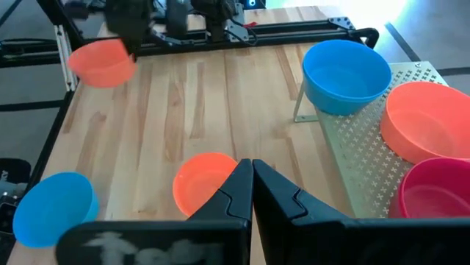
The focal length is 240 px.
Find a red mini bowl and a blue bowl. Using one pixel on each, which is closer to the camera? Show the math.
Red mini bowl: at (433, 192), depth ≈ 27.3 cm
Blue bowl: at (346, 70), depth ≈ 37.6 cm
Comparison: 27.3 < 37.6
Closer to the camera: red mini bowl
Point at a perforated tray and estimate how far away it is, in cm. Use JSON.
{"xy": [374, 168], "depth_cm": 30.3}
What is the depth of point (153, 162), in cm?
47.2
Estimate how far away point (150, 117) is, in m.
0.535
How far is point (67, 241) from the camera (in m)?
0.033
